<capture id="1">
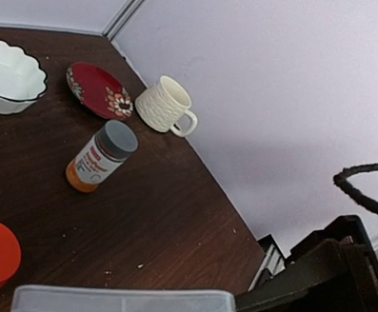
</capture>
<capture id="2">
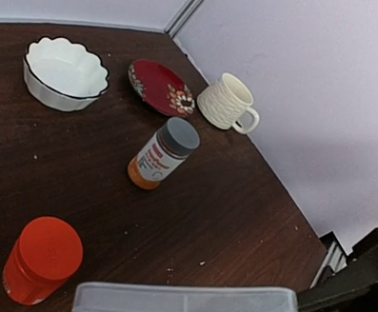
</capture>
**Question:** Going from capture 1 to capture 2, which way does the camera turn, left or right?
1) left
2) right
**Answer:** 1

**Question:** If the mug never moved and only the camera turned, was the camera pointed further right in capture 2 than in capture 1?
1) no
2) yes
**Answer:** 1

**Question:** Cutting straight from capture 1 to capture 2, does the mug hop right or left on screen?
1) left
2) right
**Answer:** 2

